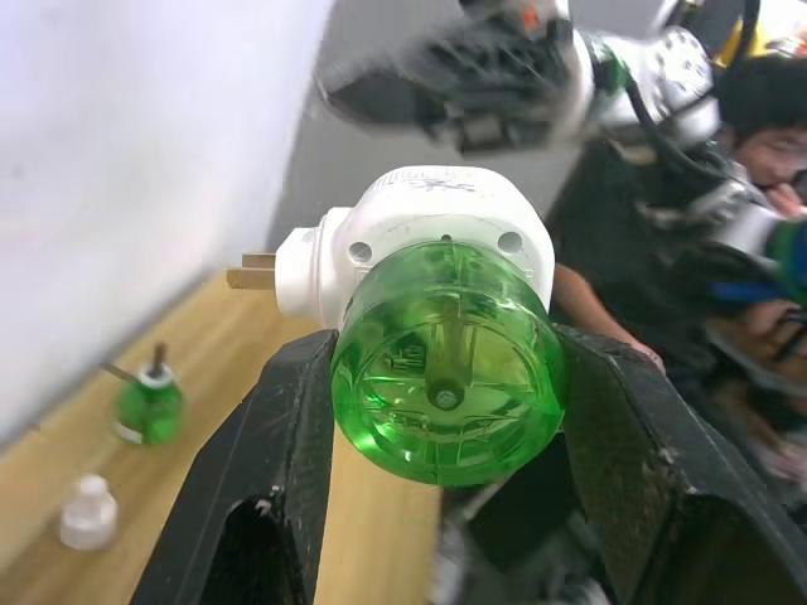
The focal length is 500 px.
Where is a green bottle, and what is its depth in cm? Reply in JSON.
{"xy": [449, 377], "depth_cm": 8.7}
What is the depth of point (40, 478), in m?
0.300
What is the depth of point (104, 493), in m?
0.282
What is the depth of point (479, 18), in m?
0.209
